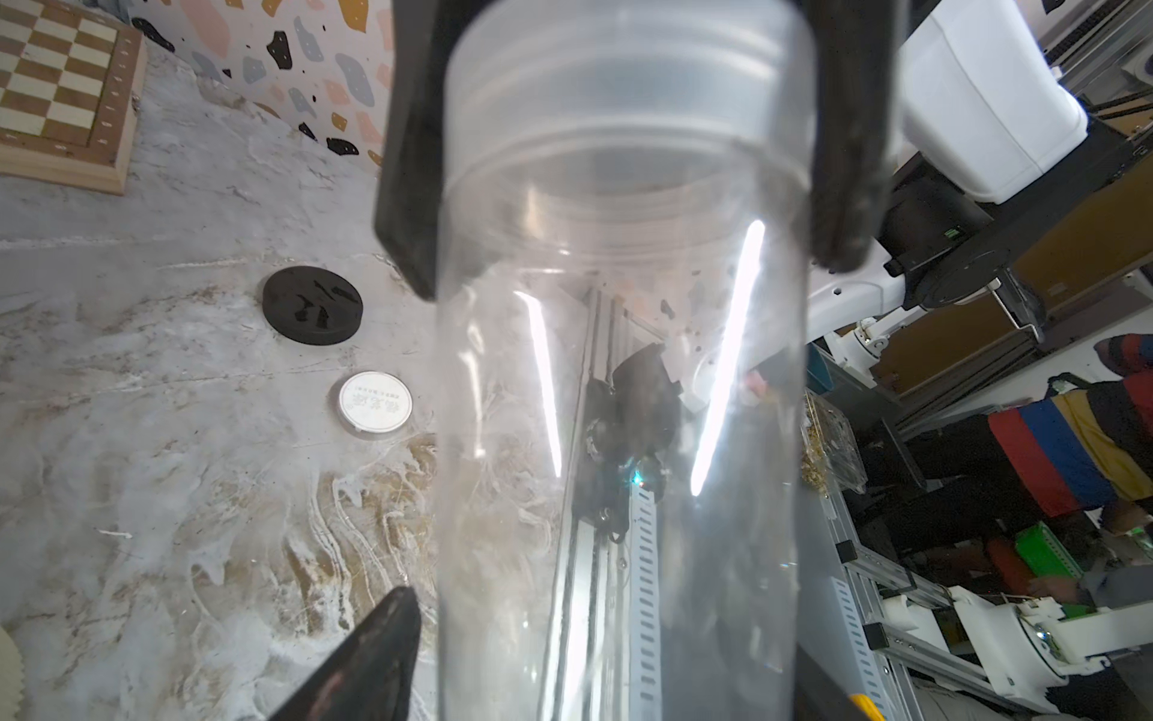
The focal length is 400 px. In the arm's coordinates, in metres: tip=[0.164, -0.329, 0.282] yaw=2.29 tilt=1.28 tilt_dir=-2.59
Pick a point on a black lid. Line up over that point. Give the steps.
Black lid: at (311, 306)
Going straight down, the gripper lands: below the image
Gap right in the image ~ -0.155 m
Gap up in the image ~ 0.299 m
Image right, in the arm's axes = (cos(yaw), sin(yaw)) = (cos(2.29), sin(2.29)) = (-0.659, 0.752)
Image up, in the arm's axes = (-sin(yaw), cos(yaw)) = (-0.752, -0.659)
Move = gap right * image right + gap up * image up = -0.155 * (-0.659, 0.752) + 0.299 * (-0.752, -0.659) = (-0.123, -0.314) m
Goal = tip + move = (0.164, -0.329) + (-0.123, -0.314) = (0.041, -0.643) m
Distance to move = sqrt((-0.123)**2 + (-0.314)**2) = 0.337 m
Lined up to begin with (within 0.02 m)? 0.337 >= 0.02, so no
